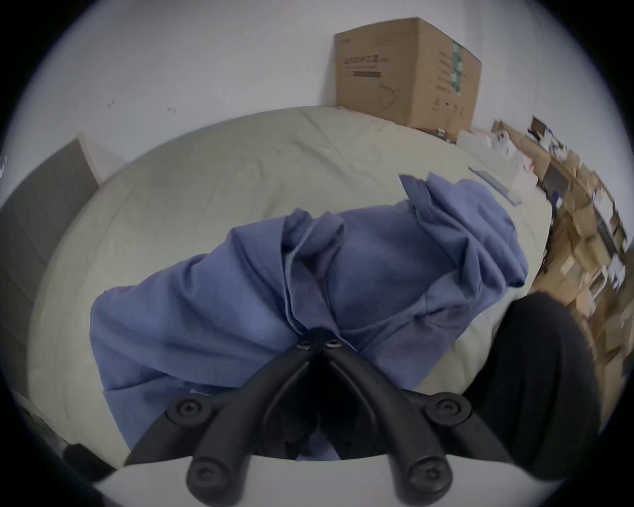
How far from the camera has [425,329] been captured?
10.4 centimetres

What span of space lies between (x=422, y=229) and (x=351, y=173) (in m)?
0.165

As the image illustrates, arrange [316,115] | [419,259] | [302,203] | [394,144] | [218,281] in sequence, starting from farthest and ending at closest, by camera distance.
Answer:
[316,115] → [394,144] → [302,203] → [419,259] → [218,281]

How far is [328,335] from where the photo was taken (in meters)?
0.096

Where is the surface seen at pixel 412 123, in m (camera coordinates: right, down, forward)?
(0.378, -0.519, 0.565)

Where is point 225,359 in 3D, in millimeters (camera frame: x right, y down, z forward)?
(-59, 68, 99)

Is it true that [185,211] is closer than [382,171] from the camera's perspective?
Yes

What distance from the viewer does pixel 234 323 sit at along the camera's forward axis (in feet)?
0.340

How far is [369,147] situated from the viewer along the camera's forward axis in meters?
0.343

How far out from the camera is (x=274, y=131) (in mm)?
434

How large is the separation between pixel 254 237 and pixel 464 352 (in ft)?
0.583

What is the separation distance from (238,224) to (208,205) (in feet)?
0.238

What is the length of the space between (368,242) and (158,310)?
16.0 centimetres

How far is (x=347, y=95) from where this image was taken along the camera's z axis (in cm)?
79.1

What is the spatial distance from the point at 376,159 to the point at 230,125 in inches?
24.80

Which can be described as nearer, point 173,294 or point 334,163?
point 173,294

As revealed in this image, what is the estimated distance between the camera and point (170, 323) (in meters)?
0.094

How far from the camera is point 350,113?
67.9 centimetres

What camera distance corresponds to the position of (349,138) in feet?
1.252

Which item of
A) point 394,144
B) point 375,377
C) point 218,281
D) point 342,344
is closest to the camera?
point 375,377

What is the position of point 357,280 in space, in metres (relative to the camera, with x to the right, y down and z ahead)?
(0.028, 0.018, 0.129)

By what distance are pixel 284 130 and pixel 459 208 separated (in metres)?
0.481

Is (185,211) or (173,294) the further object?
(185,211)
